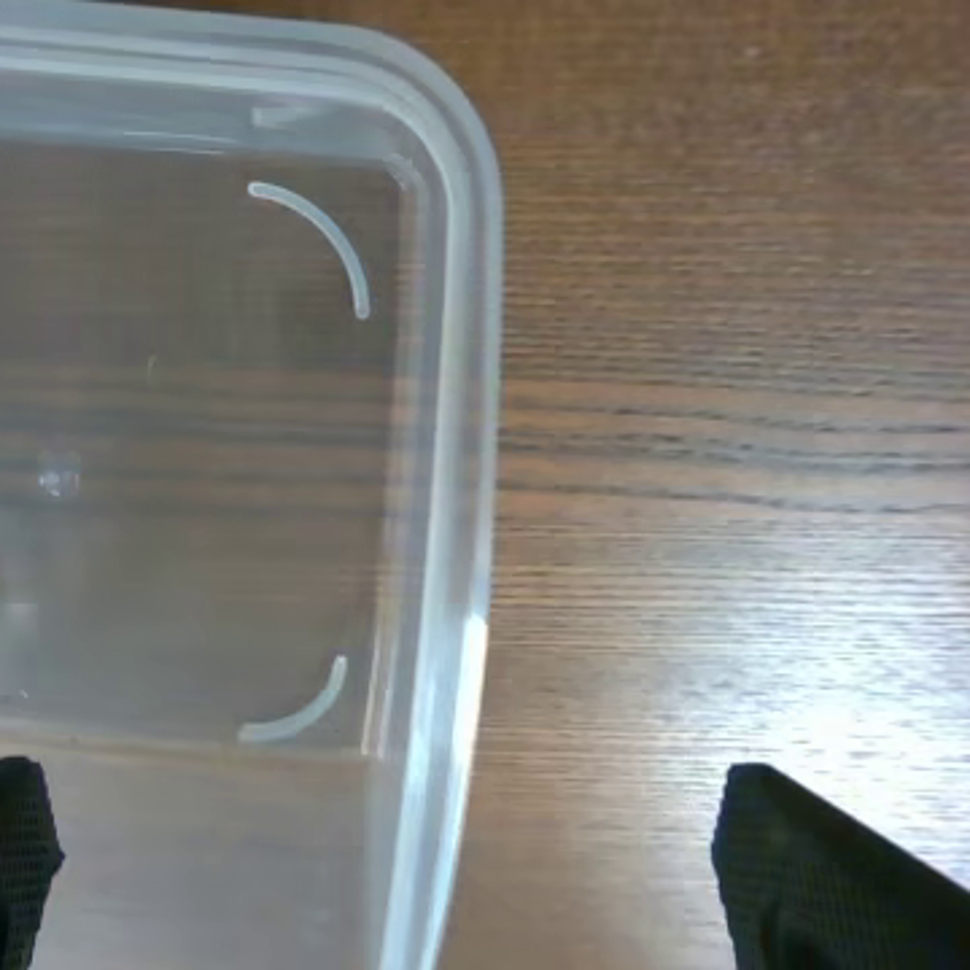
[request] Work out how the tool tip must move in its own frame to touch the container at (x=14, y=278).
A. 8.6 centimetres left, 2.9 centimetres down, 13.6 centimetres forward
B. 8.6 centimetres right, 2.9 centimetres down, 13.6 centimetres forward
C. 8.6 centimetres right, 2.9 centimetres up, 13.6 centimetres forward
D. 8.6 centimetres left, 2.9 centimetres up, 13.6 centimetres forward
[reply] D
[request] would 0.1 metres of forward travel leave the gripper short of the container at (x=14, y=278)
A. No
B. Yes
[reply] B
